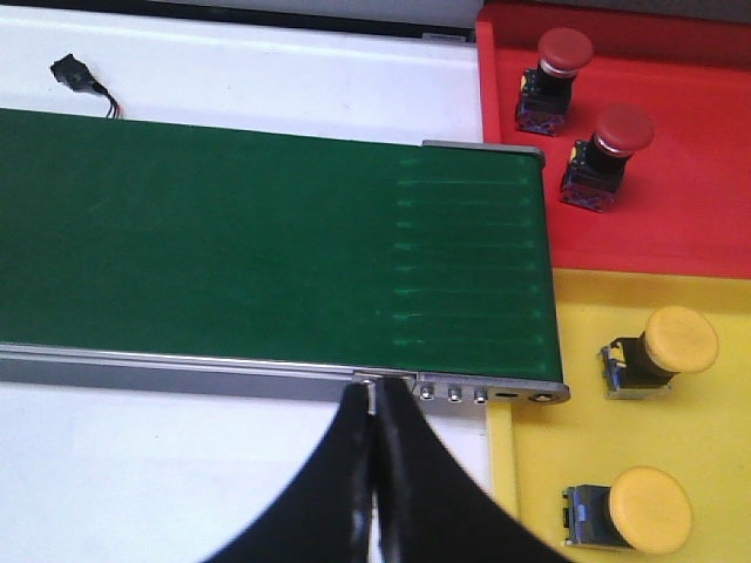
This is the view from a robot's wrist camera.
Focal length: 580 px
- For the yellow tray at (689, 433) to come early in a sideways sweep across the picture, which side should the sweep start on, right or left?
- Right.
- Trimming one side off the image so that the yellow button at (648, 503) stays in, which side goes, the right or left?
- Left.
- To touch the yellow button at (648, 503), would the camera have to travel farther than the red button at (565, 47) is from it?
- No.
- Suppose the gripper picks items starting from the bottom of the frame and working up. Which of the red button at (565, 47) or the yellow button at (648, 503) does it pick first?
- The yellow button.
